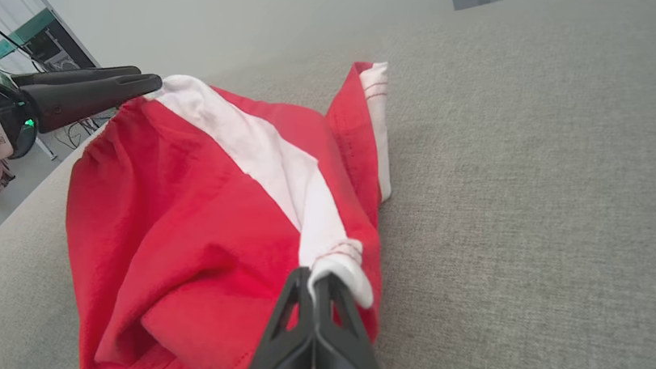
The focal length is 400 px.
Find the distance between the pinched white hem at [343, 264] and the camera. Answer in a sentence.
Answer:
It's about 9.6 centimetres away.
What's the depth of the spot at [57, 323] in this frame? Tell me briefly.
Answer:
Close to 27.1 centimetres.
Judge whether the spot at [340, 311] lies more than 13 centimetres away from the camera. (Y/N)
Answer:
N
what depth is the spot at [74, 227] at
Tell me briefly.
Answer:
Maybe 22.8 centimetres.
What's the z-distance of the spot at [451, 27] from the camera? Tell me briefly.
Answer:
Approximately 34.5 centimetres.
depth from camera for the spot at [555, 36]
Answer in a sentence.
Answer:
Its depth is about 26.7 centimetres.
Identify the one closer to the camera: the spot at [183, 84] or the spot at [208, 197]. Answer in a sentence.
Answer:
The spot at [208, 197] is the nearer one.
